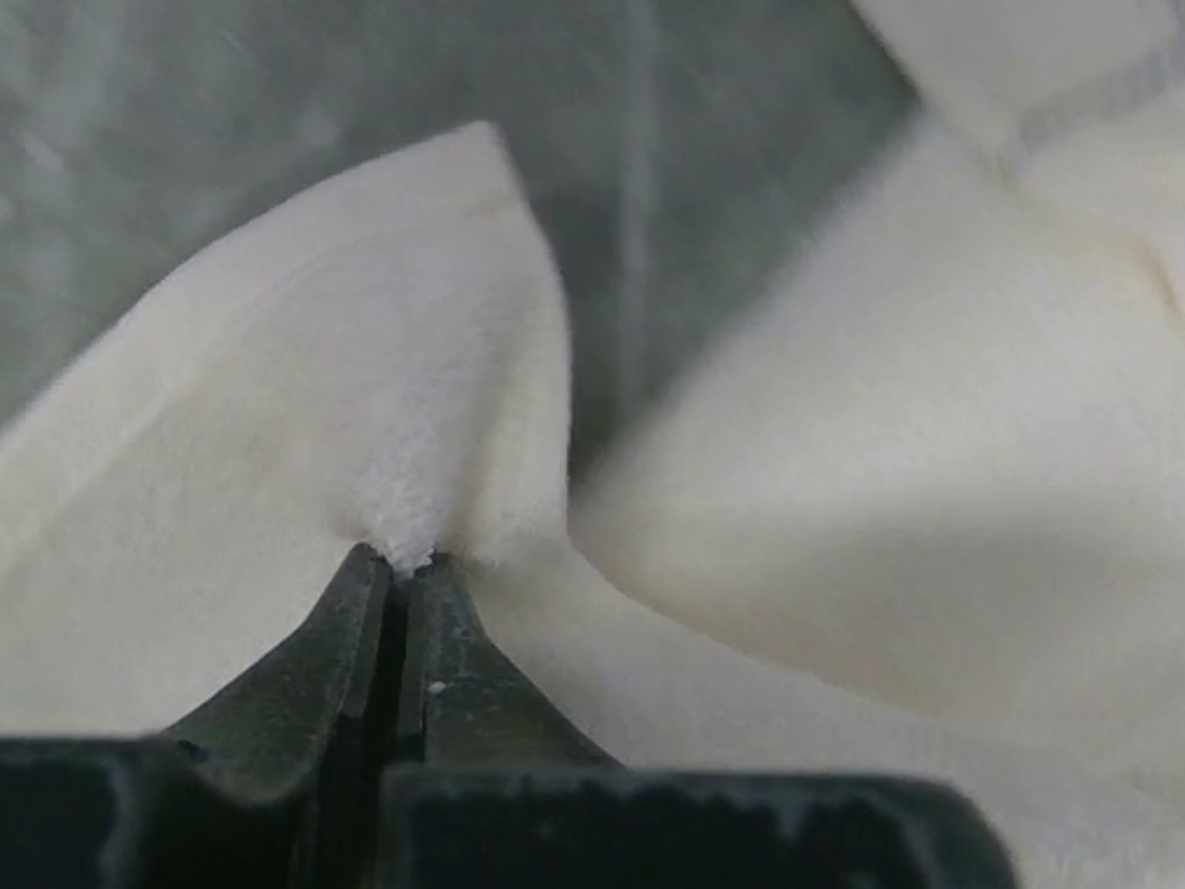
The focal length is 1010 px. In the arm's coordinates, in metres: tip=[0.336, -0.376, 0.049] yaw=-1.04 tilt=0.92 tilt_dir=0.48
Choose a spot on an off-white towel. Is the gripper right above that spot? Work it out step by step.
Off-white towel: at (1001, 547)
Spot straight below the gripper: (408, 557)
Offset right in the image ≈ 0.110 m
Offset up in the image ≈ 0.002 m
Image right, in the arm's axes = (cos(yaw), sin(yaw)) = (cos(-1.04), sin(-1.04)) = (0.506, -0.862)
Image up, in the arm's axes = (-sin(yaw), cos(yaw)) = (0.862, 0.506)
Move = offset right × image right + offset up × image up = 0.110 × (0.506, -0.862) + 0.002 × (0.862, 0.506) = (0.057, -0.094) m
Goal = tip + move = (0.336, -0.376) + (0.057, -0.094) = (0.393, -0.470) m
Distance to move = √(0.057² + (-0.094)²) = 0.110 m
Lined up (within 0.02 m)? 0.110 ≥ 0.02, so no
